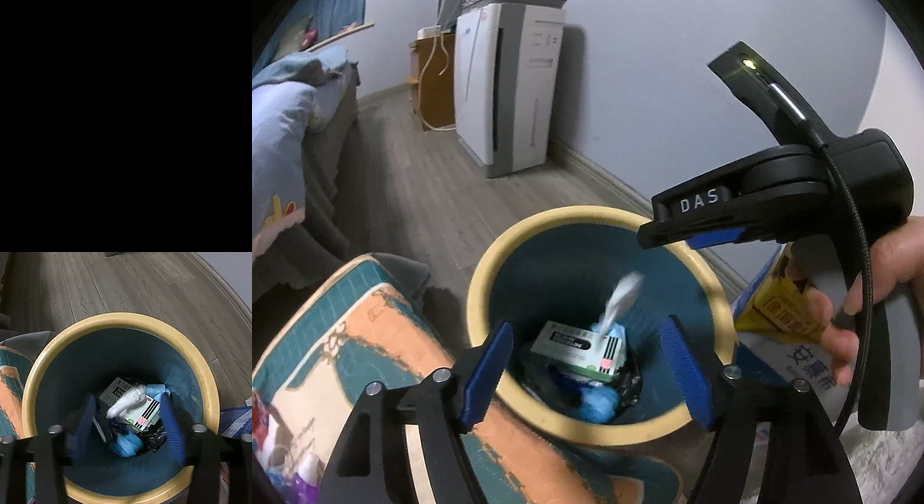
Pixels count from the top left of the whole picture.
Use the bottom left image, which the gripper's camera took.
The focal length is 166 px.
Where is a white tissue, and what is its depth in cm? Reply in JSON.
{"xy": [129, 402], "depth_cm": 34.2}
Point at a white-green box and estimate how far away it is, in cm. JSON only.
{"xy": [145, 418], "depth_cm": 32.2}
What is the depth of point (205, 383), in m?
0.17
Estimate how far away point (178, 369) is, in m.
0.24
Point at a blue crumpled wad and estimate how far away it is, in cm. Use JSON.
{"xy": [127, 444], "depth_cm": 30.9}
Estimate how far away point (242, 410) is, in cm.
24.8
